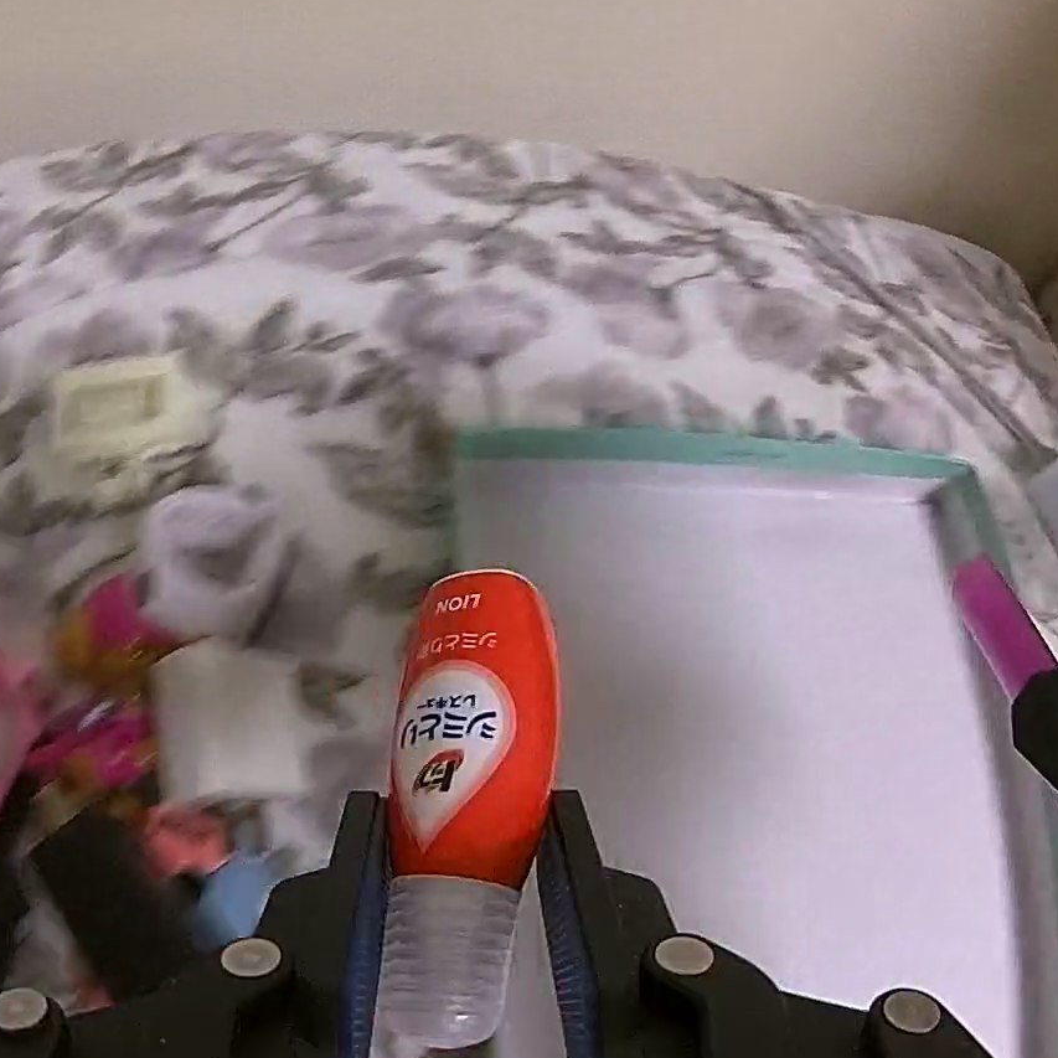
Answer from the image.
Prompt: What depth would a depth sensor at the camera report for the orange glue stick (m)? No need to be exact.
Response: 0.11

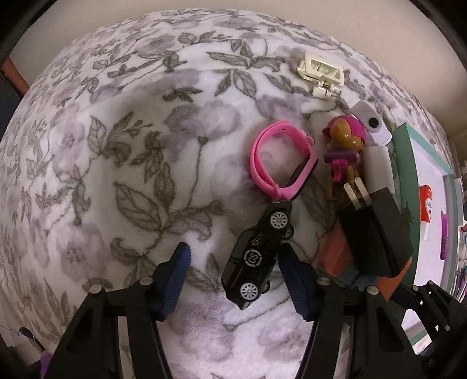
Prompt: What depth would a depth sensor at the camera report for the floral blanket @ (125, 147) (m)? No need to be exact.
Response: 0.13

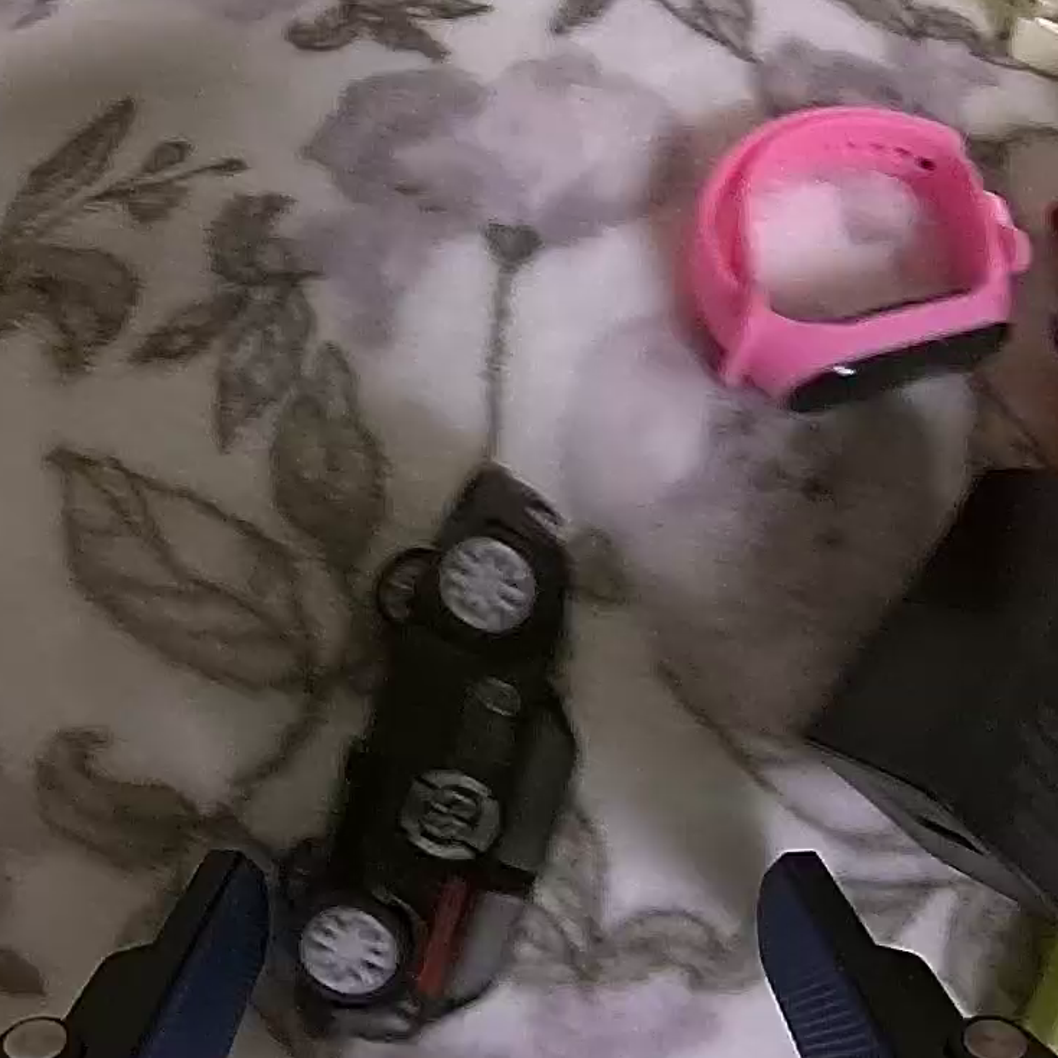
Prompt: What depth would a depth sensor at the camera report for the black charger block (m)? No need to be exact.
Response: 0.10

